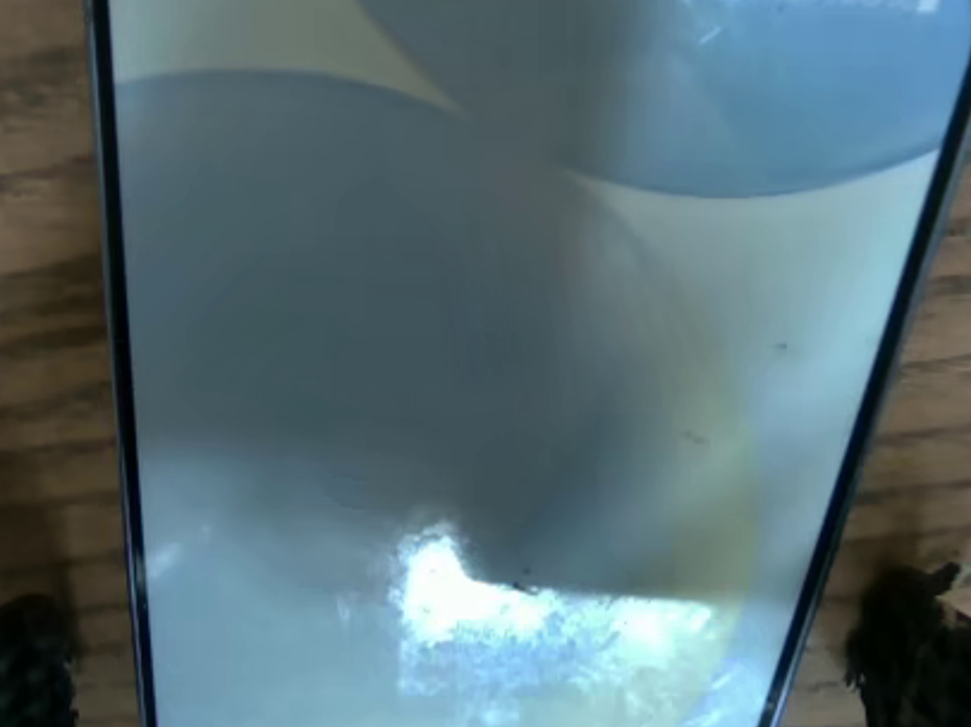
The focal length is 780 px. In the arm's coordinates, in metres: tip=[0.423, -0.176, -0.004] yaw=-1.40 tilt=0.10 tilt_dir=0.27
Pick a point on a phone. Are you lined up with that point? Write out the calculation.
Phone: at (529, 173)
Going straight down, the gripper lands at: (436, 637)
Gap right in the picture ≈ 0.008 m
Gap up in the picture ≈ 0.057 m
Picture right, in the arm's axes = (cos(yaw), sin(yaw)) = (cos(-1.40), sin(-1.40)) = (0.170, -0.985)
Picture up, in the arm's axes = (-sin(yaw), cos(yaw)) = (0.985, 0.170)
Move = gap right * picture right + gap up * picture up = 0.008 * (0.170, -0.985) + 0.057 * (0.985, 0.170) = (0.058, 0.002) m
Goal = tip + move = (0.423, -0.176) + (0.058, 0.002) = (0.481, -0.174) m
Length of the move = sqrt(0.058^2 + 0.002^2) = 0.058 m
Lined up (within 0.02 m)? 0.058 >= 0.02, so no
